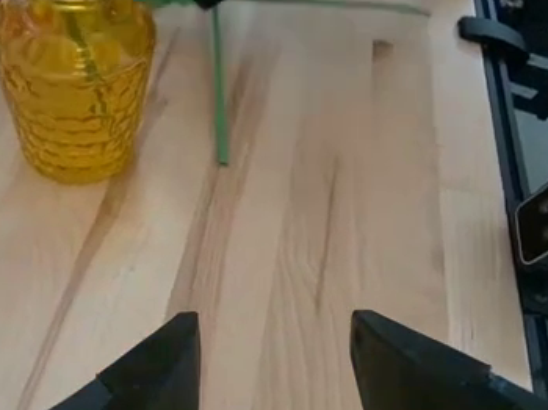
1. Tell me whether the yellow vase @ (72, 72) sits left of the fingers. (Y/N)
Y
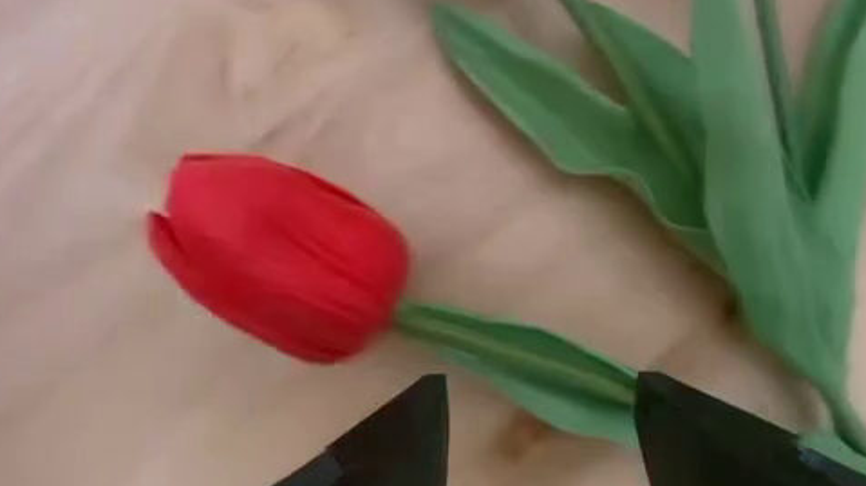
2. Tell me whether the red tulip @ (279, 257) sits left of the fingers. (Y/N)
Y
